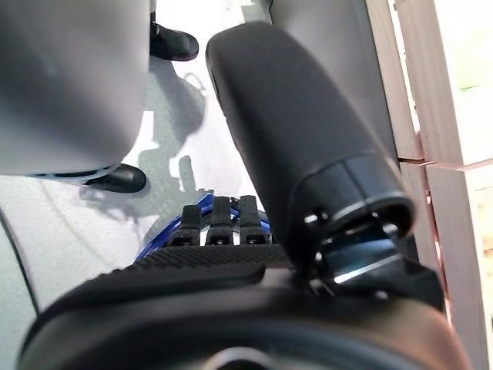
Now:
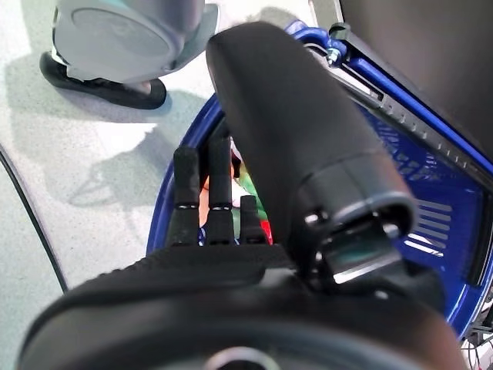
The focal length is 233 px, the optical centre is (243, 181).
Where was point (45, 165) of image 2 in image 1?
[43, 237]
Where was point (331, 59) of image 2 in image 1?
hidden
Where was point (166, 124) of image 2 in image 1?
[144, 204]
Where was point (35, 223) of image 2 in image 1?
[31, 283]
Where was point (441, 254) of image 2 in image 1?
hidden
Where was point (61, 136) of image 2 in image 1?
[59, 214]
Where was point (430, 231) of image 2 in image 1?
hidden
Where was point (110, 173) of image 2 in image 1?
[95, 243]
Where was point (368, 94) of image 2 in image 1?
hidden
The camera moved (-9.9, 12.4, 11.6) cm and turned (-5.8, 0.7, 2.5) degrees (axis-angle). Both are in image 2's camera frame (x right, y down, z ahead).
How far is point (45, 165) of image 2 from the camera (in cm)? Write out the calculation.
In image 1: (43, 237)
Lens distortion: small
Without the rotation = (43, 237) rotated by (5.8, -0.7, -2.5) degrees = (44, 222)
Parallax in y = 222 - 165 = 57 px
Pixels from centre = 222 - 181 = 41 px
Depth = (focal length * move down - pixels from centre * move ahead) / parallax = (233 * 12.4 - 41 * 11.6) / 57 = (2889.2 - 475.6) / 57 = 2413.6 / 57 = 42.3 cm
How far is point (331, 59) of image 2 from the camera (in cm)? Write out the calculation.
In image 1: hidden, so can't triangulate
Estimated depth ≈ 19.7 cm
